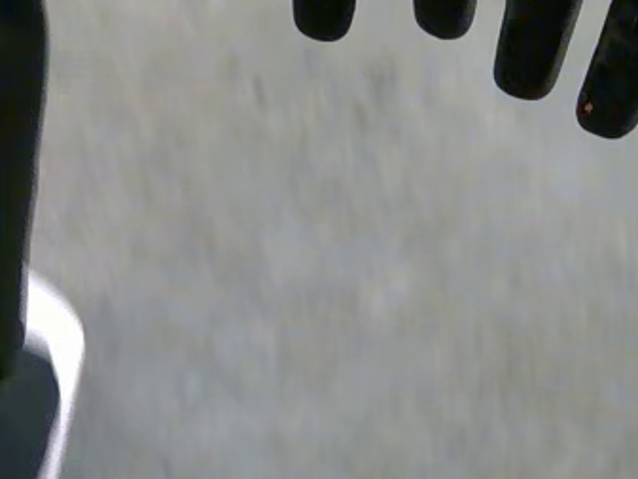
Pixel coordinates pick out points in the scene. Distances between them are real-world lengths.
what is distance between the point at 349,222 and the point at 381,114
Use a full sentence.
The point at 349,222 and the point at 381,114 sit about 8.4 centimeters from each other.
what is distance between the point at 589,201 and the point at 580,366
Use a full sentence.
The point at 589,201 and the point at 580,366 sit about 15.6 centimeters from each other.
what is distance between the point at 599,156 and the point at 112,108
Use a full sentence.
The point at 599,156 and the point at 112,108 sit about 36.8 centimeters from each other.
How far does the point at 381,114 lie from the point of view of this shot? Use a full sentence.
The z-distance from the camera to the point at 381,114 is 55.1 centimeters.
